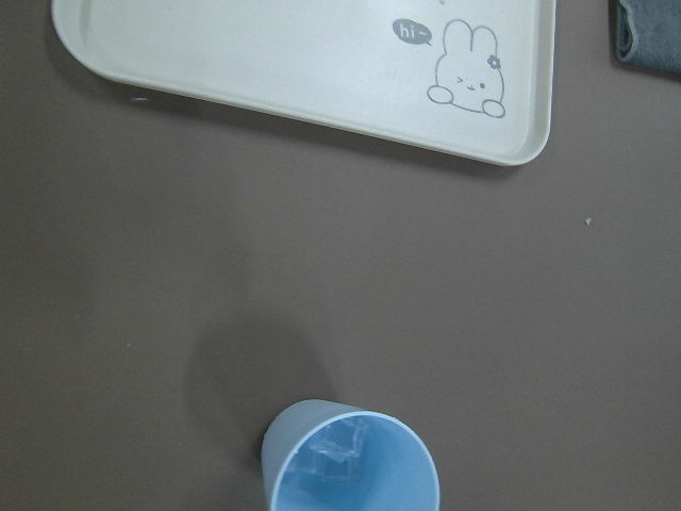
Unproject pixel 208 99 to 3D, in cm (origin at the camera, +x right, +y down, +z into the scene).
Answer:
(-7.5, -9.0, 28.0)

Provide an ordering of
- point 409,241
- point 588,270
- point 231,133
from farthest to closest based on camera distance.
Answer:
point 588,270 → point 409,241 → point 231,133

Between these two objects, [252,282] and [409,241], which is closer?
[252,282]

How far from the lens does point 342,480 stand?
27.8cm

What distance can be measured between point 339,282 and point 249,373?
0.245 feet

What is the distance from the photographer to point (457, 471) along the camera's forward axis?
0.314 m

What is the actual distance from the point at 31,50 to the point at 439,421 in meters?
0.315

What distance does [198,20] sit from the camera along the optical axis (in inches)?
11.23

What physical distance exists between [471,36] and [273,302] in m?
0.228

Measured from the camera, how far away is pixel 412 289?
1.032ft

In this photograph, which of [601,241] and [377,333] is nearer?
[377,333]

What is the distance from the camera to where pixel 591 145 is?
0.366 metres

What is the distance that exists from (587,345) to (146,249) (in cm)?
30.1

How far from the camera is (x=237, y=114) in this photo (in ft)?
0.950

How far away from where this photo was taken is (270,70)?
0.969 feet

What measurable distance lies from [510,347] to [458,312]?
46 millimetres

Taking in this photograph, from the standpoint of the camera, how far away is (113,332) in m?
0.261

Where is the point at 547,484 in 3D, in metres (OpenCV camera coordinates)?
(0.140, 0.154, 0.334)

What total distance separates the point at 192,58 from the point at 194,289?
0.432ft

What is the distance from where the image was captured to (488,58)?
0.344 meters

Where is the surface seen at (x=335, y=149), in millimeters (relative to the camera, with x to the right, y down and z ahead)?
(-3, -67, 306)

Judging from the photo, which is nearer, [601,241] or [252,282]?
[252,282]

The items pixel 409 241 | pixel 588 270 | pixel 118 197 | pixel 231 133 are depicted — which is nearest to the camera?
pixel 118 197
